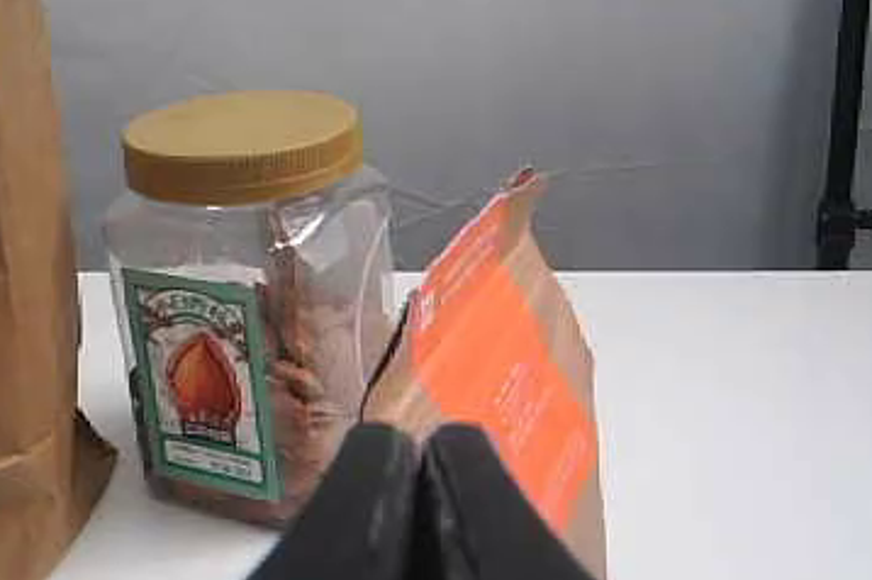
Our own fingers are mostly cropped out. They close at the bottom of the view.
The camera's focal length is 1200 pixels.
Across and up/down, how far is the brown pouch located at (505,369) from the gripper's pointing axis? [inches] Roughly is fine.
The in-plane displacement from the gripper axis to the brown pouch located at (505,369) amounts to 1 in to the right and 3 in down.

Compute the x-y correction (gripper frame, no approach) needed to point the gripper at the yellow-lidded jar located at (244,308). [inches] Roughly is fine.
It's 2 in to the left and 4 in down in the gripper's frame.

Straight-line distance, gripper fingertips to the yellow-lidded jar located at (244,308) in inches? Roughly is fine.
Close to 14 in.

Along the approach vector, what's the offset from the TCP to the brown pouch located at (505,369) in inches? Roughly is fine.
The brown pouch located at (505,369): 8 in.

